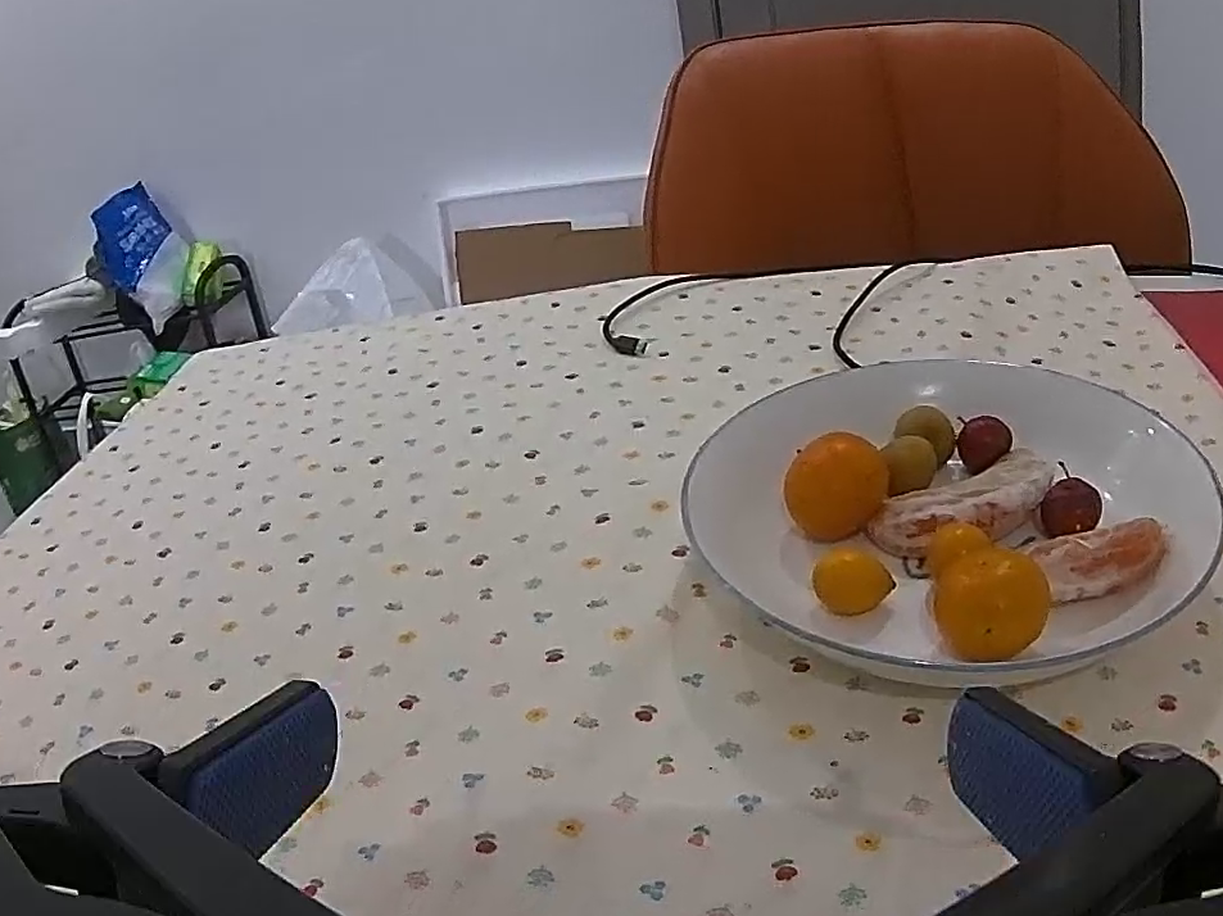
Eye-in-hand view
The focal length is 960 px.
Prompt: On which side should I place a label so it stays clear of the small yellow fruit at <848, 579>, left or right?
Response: Left

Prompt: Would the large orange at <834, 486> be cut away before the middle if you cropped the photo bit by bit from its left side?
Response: No

